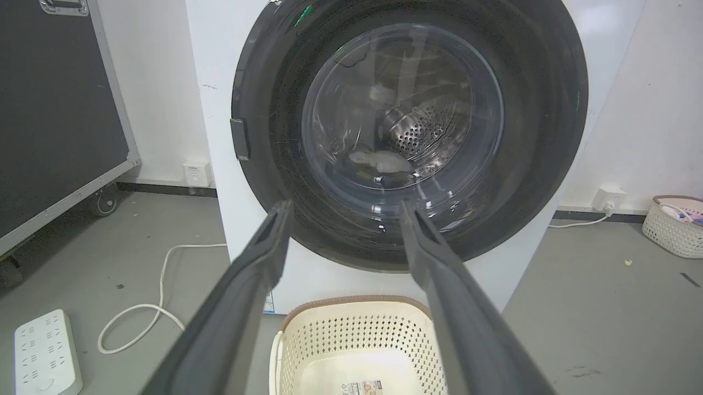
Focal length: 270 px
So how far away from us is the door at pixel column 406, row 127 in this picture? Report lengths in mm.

449

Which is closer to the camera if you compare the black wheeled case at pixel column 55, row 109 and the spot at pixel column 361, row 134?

spot at pixel column 361, row 134

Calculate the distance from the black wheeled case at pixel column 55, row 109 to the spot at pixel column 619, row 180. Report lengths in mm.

1948

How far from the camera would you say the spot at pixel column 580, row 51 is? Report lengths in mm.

301

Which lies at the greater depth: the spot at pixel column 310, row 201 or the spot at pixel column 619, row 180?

spot at pixel column 619, row 180

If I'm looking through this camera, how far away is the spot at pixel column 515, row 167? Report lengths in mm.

391

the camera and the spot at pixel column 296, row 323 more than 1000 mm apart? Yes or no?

no

